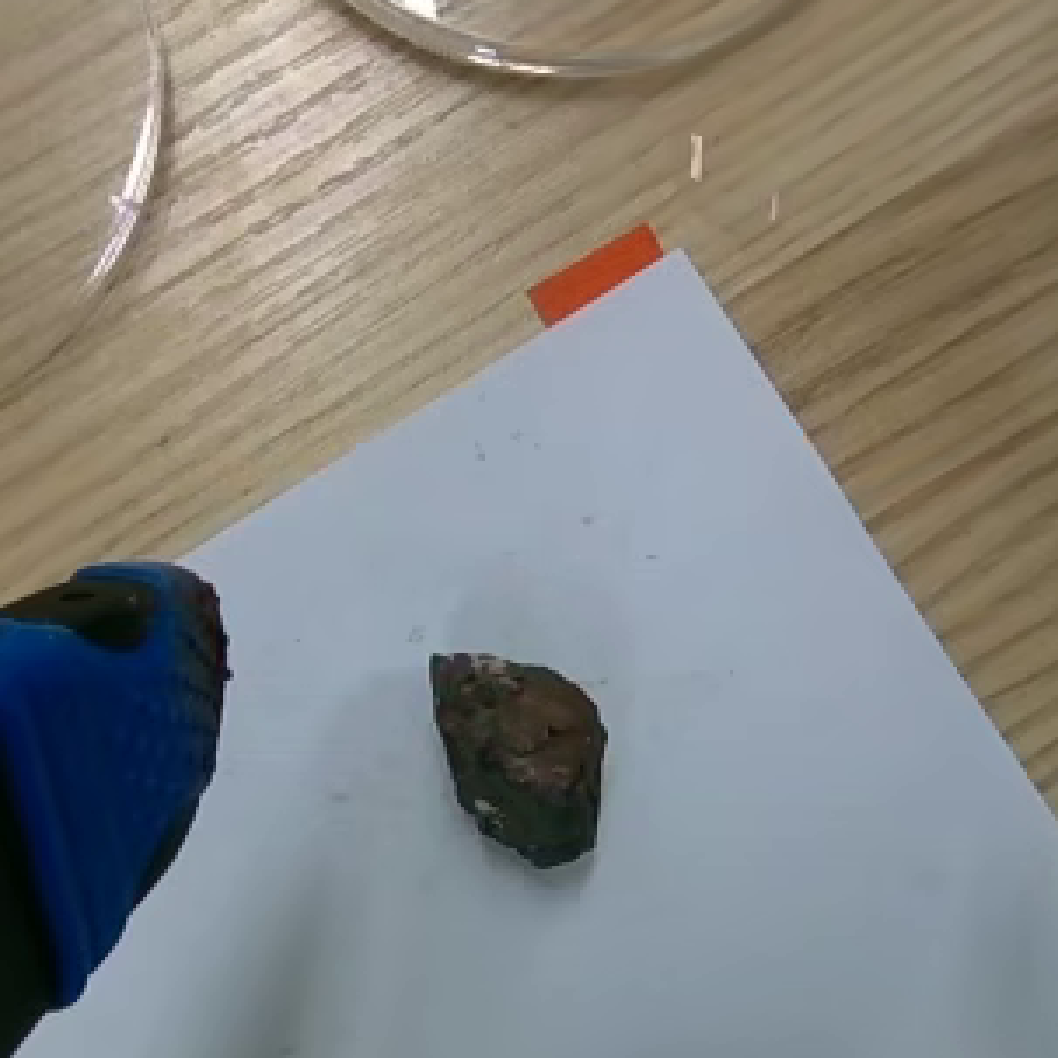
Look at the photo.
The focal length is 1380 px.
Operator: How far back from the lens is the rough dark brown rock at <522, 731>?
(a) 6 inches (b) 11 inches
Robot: a
